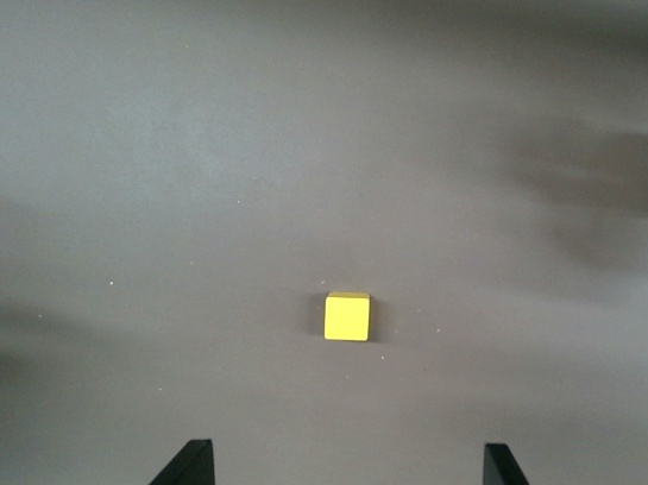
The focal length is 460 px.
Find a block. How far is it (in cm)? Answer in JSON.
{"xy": [347, 316], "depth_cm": 52.6}
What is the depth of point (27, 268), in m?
0.570
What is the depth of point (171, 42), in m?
0.540
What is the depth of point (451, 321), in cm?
57.7
